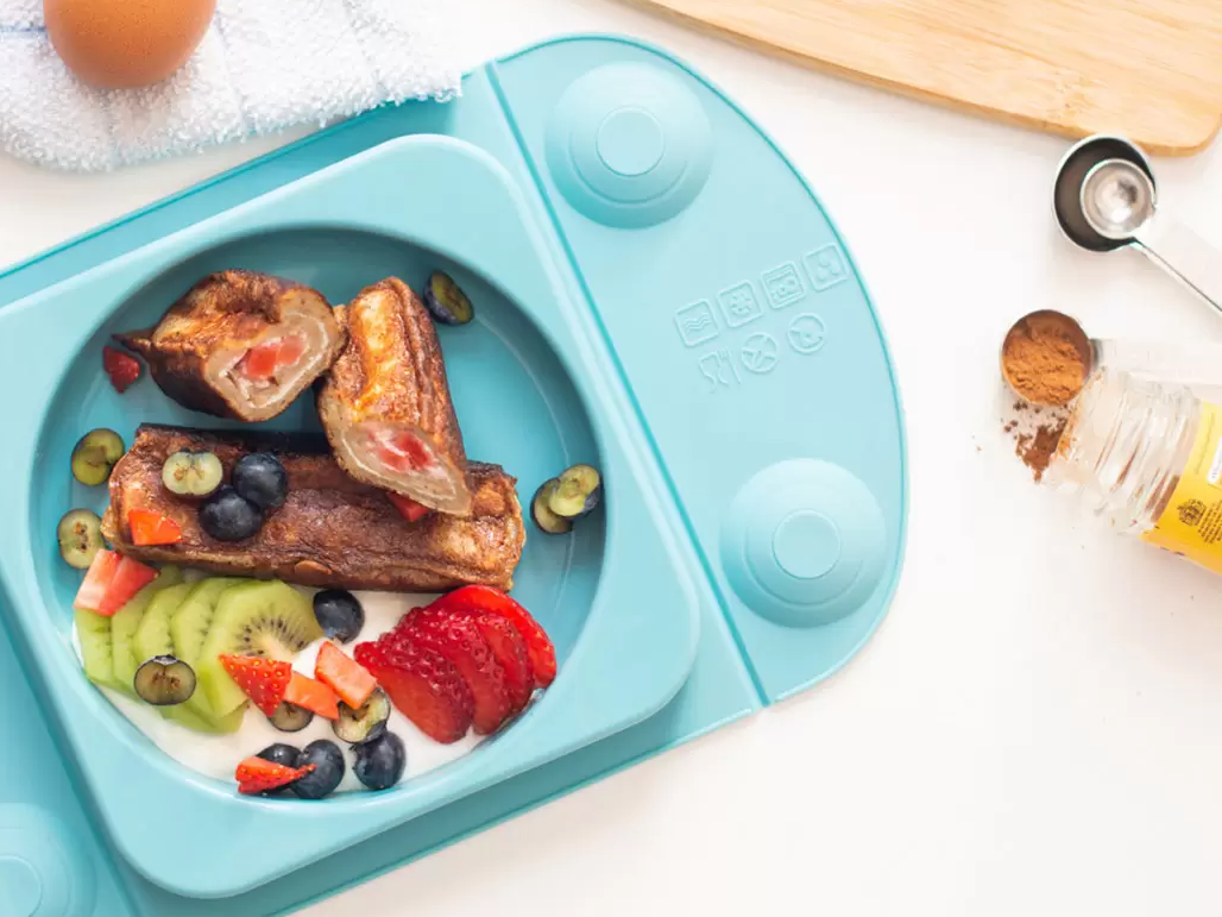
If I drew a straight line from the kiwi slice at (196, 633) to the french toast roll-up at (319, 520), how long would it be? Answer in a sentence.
A straight line from the kiwi slice at (196, 633) to the french toast roll-up at (319, 520) would be 0.044m long.
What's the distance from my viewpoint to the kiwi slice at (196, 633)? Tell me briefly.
The kiwi slice at (196, 633) sits 0.579m from the camera.
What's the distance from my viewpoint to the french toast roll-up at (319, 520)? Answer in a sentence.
Along the camera's viewing axis, the french toast roll-up at (319, 520) is 0.585m out.
